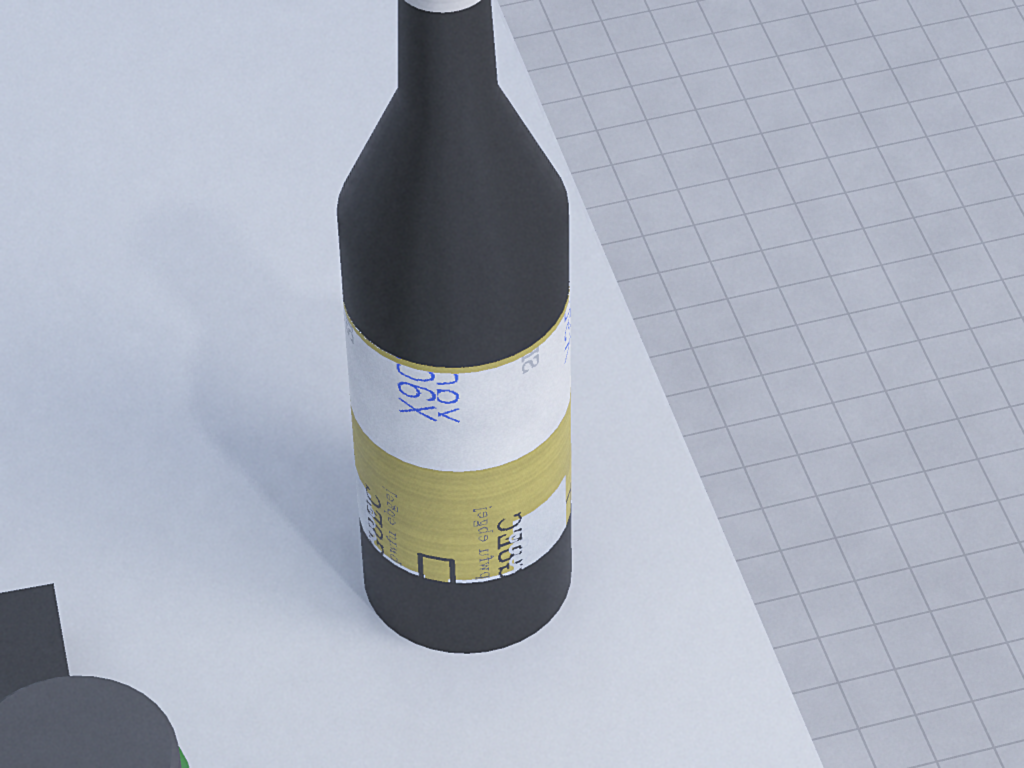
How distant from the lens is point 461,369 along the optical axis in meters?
1.178

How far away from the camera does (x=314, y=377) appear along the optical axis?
1380mm

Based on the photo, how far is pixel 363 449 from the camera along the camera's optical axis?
4.055ft

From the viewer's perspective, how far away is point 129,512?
4.381 ft

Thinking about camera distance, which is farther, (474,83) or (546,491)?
(546,491)

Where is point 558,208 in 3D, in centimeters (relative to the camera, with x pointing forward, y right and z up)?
(116.7, 1.5, 5.7)

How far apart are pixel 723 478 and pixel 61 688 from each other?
3.986ft

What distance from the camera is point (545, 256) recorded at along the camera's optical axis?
1.160 metres

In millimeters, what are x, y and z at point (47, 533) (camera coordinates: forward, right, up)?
(1329, -171, -55)

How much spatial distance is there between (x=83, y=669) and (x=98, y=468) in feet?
0.313

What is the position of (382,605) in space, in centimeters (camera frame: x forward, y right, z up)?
(129.1, -4.6, -7.9)

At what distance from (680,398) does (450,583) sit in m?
1.070

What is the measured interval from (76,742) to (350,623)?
0.772 feet

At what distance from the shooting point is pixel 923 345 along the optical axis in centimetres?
234.8

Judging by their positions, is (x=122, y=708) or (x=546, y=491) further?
(x=546, y=491)

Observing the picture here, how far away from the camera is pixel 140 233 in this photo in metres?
1.434

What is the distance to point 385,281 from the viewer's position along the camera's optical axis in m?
1.157

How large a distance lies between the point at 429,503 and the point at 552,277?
0.103m

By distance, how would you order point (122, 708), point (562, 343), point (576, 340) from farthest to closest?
1. point (576, 340)
2. point (562, 343)
3. point (122, 708)

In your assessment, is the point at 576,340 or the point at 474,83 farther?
the point at 576,340

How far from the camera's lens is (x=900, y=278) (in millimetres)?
2389

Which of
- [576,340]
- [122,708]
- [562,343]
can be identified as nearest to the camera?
[122,708]

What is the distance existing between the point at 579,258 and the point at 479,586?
8.03 inches
